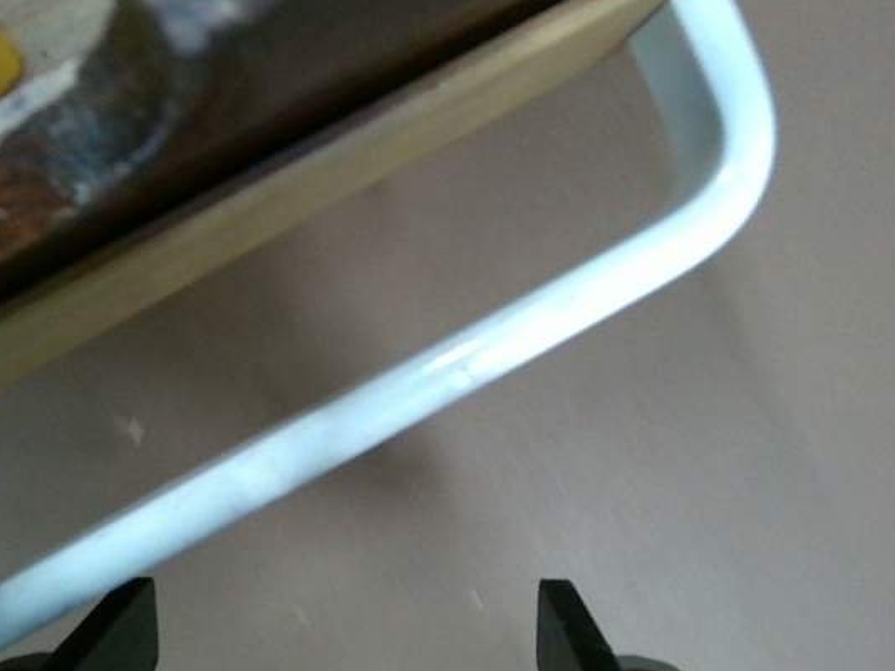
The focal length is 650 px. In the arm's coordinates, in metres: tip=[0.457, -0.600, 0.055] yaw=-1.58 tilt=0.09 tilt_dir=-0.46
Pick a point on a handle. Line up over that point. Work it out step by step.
Handle: pixel (693, 51)
Spot straight below the gripper: (351, 547)
Offset right in the picture ≈ 0.061 m
Offset up in the picture ≈ 0.114 m
Picture right, in the arm's axes = (cos(yaw), sin(yaw)) = (cos(-1.58), sin(-1.58)) = (-0.009, -1.000)
Picture up, in the arm's axes = (-sin(yaw), cos(yaw)) = (1.000, -0.009)
Move = offset right × picture right + offset up × picture up = 0.061 × (-0.009, -1.000) + 0.114 × (1.000, -0.009) = (0.113, -0.062) m
Target = tip + move = (0.457, -0.600) + (0.113, -0.062) = (0.570, -0.662) m
Distance to move = √(0.113² + (-0.062)²) = 0.129 m
Lined up before moving (within 0.02 m)? 0.129 ≥ 0.02, so no
